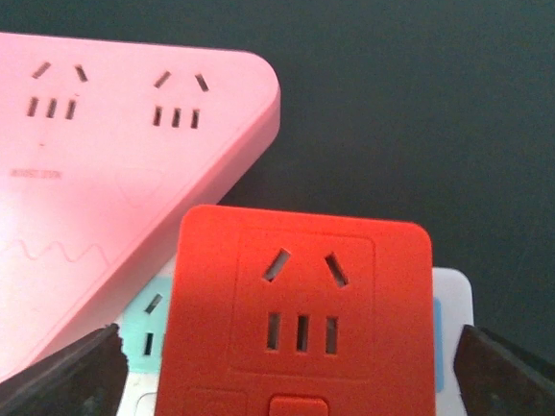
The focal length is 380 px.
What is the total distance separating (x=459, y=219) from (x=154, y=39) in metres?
0.184

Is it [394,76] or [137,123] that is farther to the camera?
[394,76]

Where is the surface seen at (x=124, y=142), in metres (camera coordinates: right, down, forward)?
(-0.049, -0.021, 0.120)

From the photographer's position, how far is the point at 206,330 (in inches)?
3.05

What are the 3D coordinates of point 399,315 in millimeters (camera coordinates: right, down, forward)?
(26, 23, 80)

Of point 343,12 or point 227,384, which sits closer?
point 227,384

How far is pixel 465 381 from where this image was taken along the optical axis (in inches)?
3.51

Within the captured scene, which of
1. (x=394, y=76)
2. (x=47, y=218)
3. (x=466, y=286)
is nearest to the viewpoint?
(x=47, y=218)

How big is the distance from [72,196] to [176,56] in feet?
0.191

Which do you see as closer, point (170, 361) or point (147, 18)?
point (170, 361)

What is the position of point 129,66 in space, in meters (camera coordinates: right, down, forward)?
(-0.050, -0.048, 0.128)

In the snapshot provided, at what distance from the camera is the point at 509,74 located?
0.207 m

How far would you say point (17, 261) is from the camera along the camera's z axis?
10.7 cm

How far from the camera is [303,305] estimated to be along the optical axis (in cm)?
8.0

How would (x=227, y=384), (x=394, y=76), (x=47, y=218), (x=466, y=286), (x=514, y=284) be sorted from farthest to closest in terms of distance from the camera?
(x=394, y=76) > (x=514, y=284) > (x=466, y=286) > (x=47, y=218) > (x=227, y=384)

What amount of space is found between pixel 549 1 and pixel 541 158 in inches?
4.10

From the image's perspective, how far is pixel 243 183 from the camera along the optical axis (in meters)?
0.182

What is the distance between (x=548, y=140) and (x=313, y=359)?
0.630 feet

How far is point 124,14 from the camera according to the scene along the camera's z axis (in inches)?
8.22

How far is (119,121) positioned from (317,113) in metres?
0.104

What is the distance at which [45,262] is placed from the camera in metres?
0.108

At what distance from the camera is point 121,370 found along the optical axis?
0.090 metres
